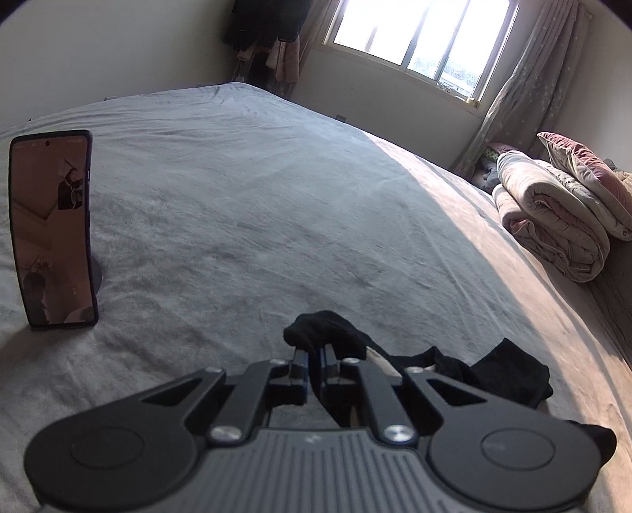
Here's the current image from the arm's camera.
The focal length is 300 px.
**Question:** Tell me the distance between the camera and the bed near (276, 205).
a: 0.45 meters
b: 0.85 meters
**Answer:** a

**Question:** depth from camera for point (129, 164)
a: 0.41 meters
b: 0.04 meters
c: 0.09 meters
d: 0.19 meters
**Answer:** a

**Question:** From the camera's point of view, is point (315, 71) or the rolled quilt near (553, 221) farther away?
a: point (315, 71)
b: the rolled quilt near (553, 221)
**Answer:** a

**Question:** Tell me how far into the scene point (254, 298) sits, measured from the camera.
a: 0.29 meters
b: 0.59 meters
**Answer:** a

